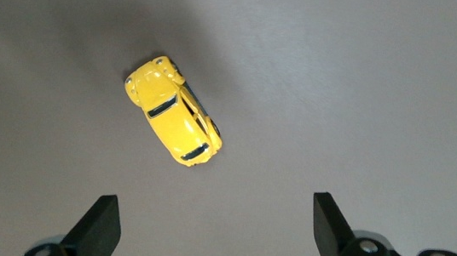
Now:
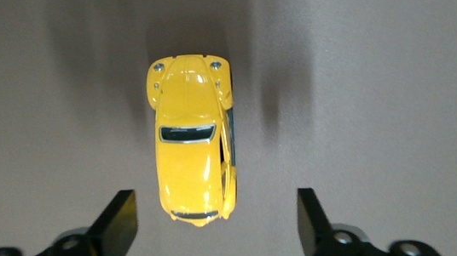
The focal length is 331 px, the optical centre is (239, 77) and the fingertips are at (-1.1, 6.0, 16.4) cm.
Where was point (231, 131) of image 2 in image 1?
[193, 95]
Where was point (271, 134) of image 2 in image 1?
[219, 87]
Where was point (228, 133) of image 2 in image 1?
[189, 96]
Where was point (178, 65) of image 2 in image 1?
[139, 73]
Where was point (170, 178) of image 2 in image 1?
[169, 137]
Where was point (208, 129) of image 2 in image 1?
[173, 98]
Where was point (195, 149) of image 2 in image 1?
[172, 112]
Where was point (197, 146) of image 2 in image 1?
[172, 110]
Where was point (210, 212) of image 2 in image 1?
[203, 144]
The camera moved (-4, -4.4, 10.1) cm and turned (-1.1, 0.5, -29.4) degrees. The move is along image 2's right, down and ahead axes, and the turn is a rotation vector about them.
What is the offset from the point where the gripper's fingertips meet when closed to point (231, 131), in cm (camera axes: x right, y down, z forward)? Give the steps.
Same point in image 1: (193, 95)
Lens distortion: small
With the camera's turn undone = (193, 95) rotated by (1.1, -0.5, 29.4) degrees = (189, 63)
Disparity in y = 63 - 131 = -68 px
Pixels from centre = 63 - 77 = -14 px
Depth = (focal length * move down - pixels from centre * move ahead) / disparity = (331 * (-4.4) - (-14) * 10.1) / (-68) = (-1456.4 - (-141.4)) / (-68) = -1315 / (-68) = 19.3 cm
Right of the camera = (x - centre x) * depth / focal length = (231 - 239) * 19.3 / 331 = -0.5 cm
Down from the camera = (y - centre y) * depth / focal length = (131 - 77) * 19.3 / 331 = 3.1 cm
From the fingertips = (right, down, depth) - fingertips = (-0.5, 3.1, 19.3) - (-1.1, 6.0, 16.4) = (0.6, -2.9, 2.9) cm
Between the fingers? no
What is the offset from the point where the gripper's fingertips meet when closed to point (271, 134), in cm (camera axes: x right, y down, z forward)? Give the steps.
Same point in image 1: (219, 87)
Lens distortion: small
With the camera's turn undone = (219, 87) rotated by (1.1, -0.5, 29.4) degrees = (215, 69)
Disparity in y = 69 - 134 = -65 px
Pixels from centre = 69 - 77 = -8 px
Depth = (focal length * move down - pixels from centre * move ahead) / disparity = (331 * (-4.4) - (-8) * 10.1) / (-65) = (-1456.4 - (-80.8)) / (-65) = -1375.6 / (-65) = 21.2 cm
Right of the camera = (x - centre x) * depth / focal length = (271 - 239) * 21.2 / 331 = 2.0 cm
Down from the camera = (y - centre y) * depth / focal length = (134 - 77) * 21.2 / 331 = 3.7 cm
From the fingertips = (right, down, depth) - fingertips = (2.0, 3.7, 21.2) - (-1.1, 6.0, 16.4) = (3.1, -2.3, 4.8) cm
Between the fingers? no
